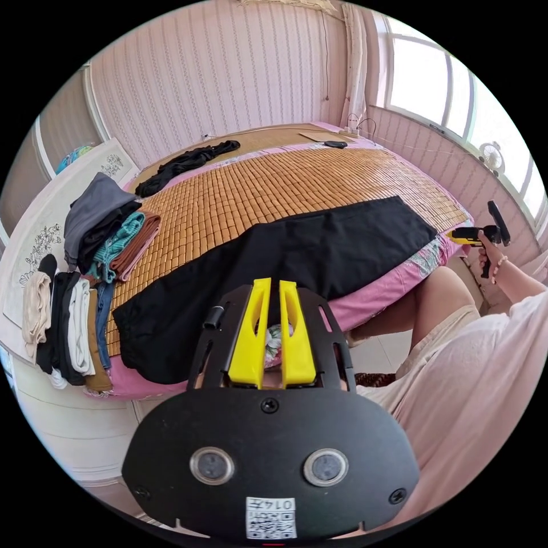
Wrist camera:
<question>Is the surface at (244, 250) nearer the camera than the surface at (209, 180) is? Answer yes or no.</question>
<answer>yes</answer>
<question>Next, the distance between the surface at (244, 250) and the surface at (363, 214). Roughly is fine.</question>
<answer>around 16 inches</answer>
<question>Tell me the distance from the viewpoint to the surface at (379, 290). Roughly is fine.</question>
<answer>around 14 inches</answer>
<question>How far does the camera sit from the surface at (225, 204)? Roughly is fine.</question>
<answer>around 22 inches</answer>
